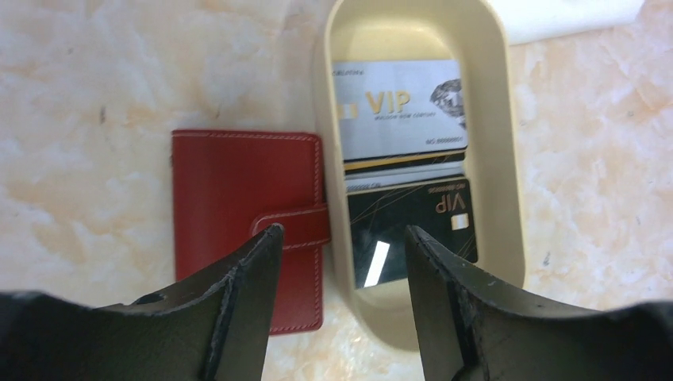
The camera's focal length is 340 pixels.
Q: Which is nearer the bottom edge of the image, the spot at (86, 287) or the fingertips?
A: The spot at (86, 287) is closer to the bottom edge than the fingertips.
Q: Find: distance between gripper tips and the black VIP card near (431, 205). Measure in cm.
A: Estimated at 8 centimetres.
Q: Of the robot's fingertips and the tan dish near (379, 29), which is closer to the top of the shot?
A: The tan dish near (379, 29) is closer to the top edge than the robot's fingertips.
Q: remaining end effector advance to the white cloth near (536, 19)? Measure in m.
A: Roughly 0.14 metres ahead of the tips.
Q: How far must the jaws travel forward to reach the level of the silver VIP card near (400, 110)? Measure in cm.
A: 8 centimetres.
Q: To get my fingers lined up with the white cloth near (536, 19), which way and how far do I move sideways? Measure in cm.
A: Looks like 12 centimetres right.
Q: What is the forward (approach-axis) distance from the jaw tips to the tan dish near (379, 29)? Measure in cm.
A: 13 centimetres forward.
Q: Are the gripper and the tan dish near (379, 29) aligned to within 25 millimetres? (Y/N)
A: N
